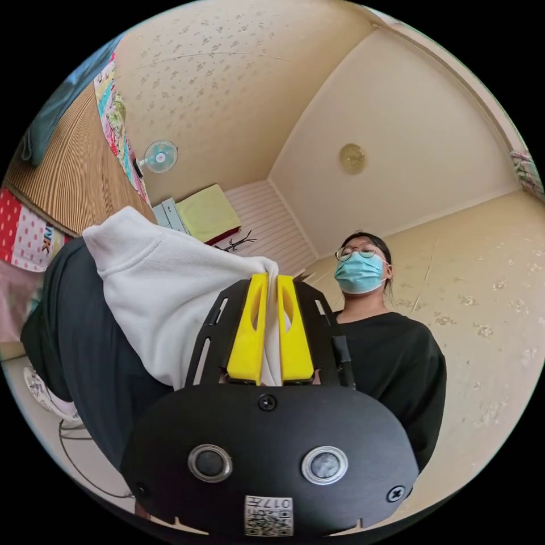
Give me the direct distance from the spot at (223, 240) to the spot at (223, 242).
A. 0.06 m B. 0.04 m
Answer:
B. 0.04 m
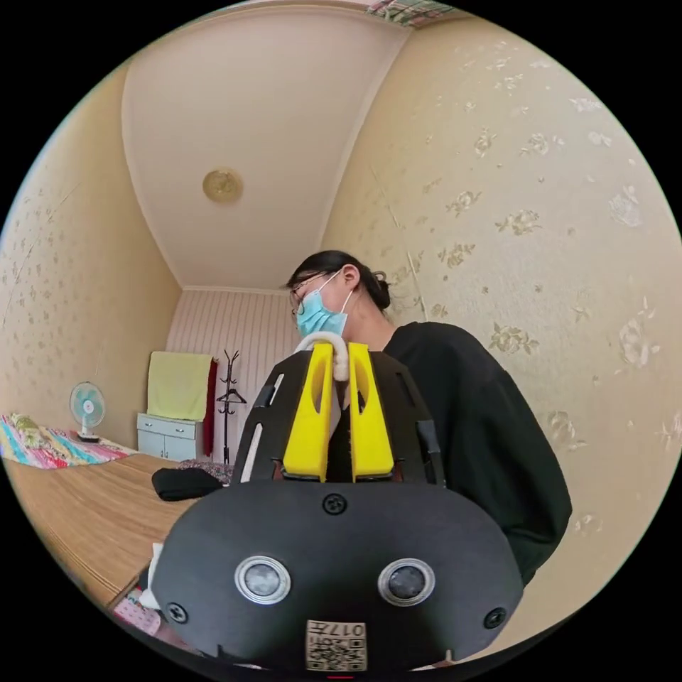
Give me the direct distance from the spot at (256, 343) to the spot at (262, 210).
A. 2.38 m B. 1.23 m
Answer:
A. 2.38 m
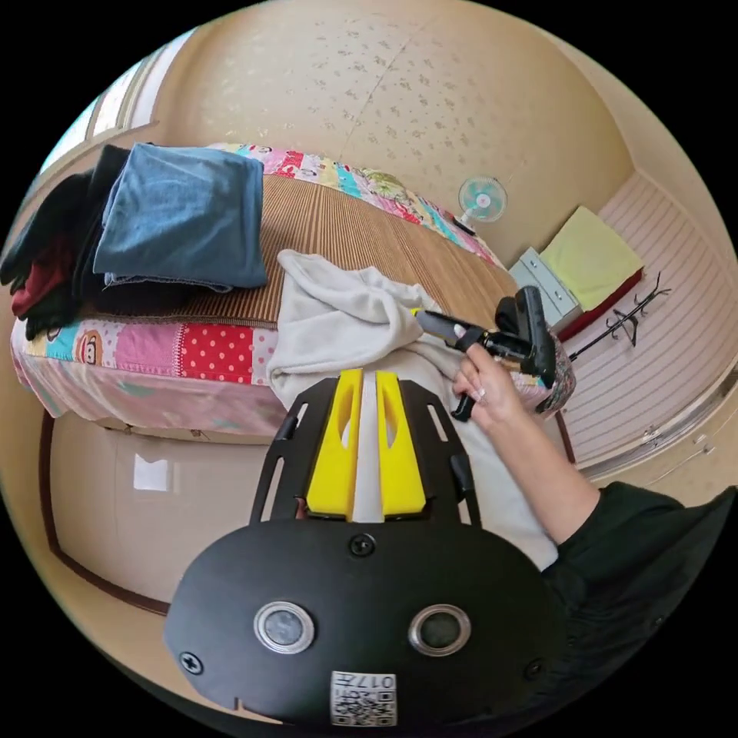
Give me the direct distance from the spot at (240, 403) to the spot at (454, 264).
A. 0.32 m B. 1.18 m C. 0.62 m
Answer:
B. 1.18 m
